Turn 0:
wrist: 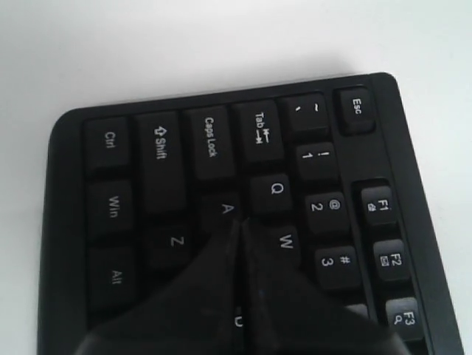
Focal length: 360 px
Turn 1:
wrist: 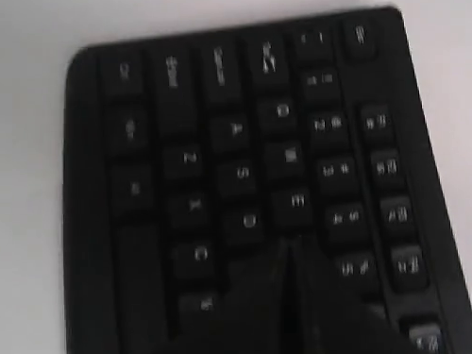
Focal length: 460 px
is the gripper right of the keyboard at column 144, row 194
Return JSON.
{"result": true}
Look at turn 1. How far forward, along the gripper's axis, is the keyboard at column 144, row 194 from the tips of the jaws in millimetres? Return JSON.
{"result_mm": 58}
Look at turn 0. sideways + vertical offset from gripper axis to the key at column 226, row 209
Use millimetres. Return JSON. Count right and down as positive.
{"right_mm": -4, "down_mm": -12}
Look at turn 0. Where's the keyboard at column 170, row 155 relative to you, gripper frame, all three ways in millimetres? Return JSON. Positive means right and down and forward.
{"right_mm": -25, "down_mm": -29, "forward_mm": 26}
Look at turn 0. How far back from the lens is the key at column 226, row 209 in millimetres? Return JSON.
{"result_mm": 130}
